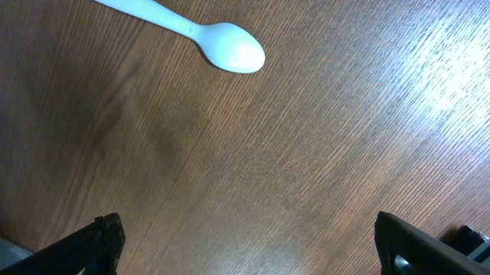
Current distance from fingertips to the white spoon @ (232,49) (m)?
0.140
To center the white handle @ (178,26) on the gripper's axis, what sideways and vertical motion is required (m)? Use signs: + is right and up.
[-0.052, 0.069]
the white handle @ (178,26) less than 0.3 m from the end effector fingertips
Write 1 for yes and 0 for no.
1
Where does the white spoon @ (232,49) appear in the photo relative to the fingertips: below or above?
above
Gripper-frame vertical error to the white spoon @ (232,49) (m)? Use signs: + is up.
0.053
